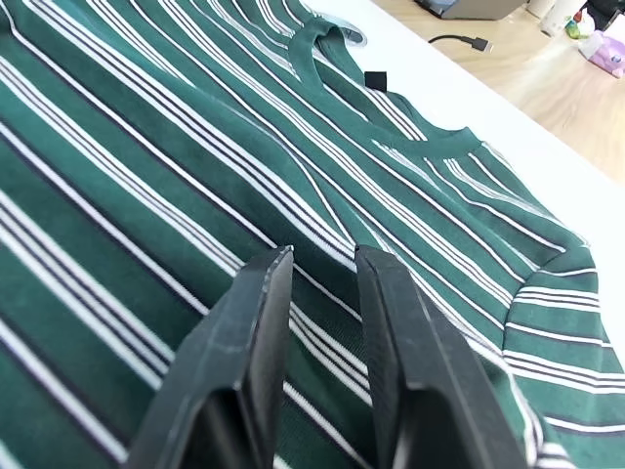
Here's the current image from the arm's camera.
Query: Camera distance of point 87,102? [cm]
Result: about 13.2cm
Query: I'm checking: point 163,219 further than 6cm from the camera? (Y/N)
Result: Y
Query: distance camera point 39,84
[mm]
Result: about 129mm
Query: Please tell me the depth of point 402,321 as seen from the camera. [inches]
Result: about 2.4in
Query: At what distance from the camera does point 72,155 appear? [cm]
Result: about 11.6cm
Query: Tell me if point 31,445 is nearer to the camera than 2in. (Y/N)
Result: N
